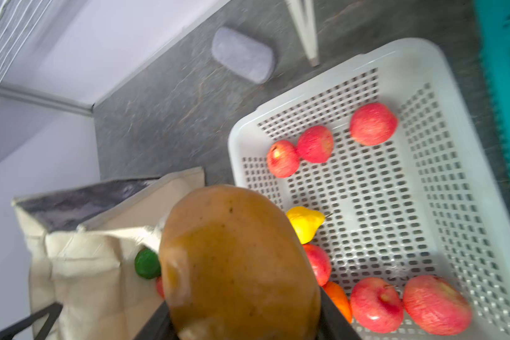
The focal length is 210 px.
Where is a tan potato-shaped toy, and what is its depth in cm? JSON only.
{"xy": [242, 290], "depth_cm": 6.9}
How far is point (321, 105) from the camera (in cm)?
29.7
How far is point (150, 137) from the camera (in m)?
0.59
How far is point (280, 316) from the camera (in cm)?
6.8
